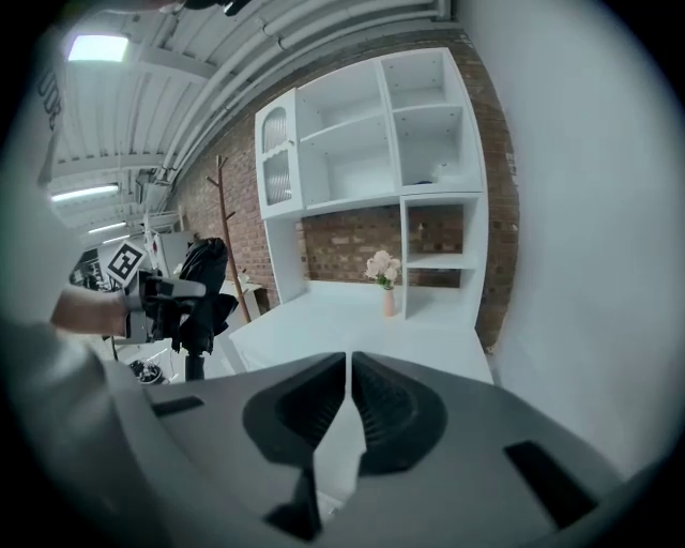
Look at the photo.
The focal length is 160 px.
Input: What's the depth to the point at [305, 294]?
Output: 41.1 inches
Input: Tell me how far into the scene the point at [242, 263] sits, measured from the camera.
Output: 59.2 inches
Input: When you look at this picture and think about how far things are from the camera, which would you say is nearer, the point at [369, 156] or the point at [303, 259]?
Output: The point at [369, 156]
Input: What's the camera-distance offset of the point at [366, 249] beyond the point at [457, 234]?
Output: 8.9 inches
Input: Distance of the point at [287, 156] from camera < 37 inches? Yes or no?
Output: Yes
